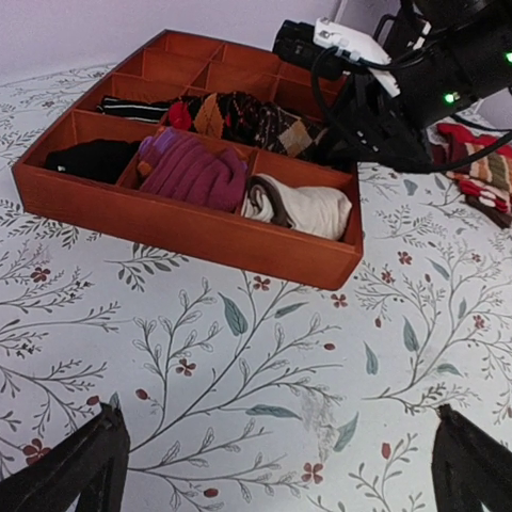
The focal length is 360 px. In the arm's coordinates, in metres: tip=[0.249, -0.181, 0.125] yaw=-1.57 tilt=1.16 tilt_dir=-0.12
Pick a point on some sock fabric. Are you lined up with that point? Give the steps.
Sock fabric: pixel (101, 160)
Where the gripper would land if lowered straight down: (224, 470)
Error right in the picture ≈ -0.123 m
Error up in the picture ≈ 0.205 m
Picture right, in the arm's axes = (cos(yaw), sin(yaw)) = (cos(-1.57), sin(-1.57)) = (0.001, -1.000)
Picture up, in the arm's axes = (-sin(yaw), cos(yaw)) = (1.000, 0.001)
Move = error right · picture right + error up · picture up = -0.123 · (0.001, -1.000) + 0.205 · (1.000, 0.001) = (0.205, 0.123) m
New position = tip + move = (0.249, -0.181) + (0.205, 0.123) = (0.454, -0.058) m
Length of the move = √(0.205² + 0.123²) = 0.239 m
Lined up (within 0.02 m)? 0.239 ≥ 0.02, so no
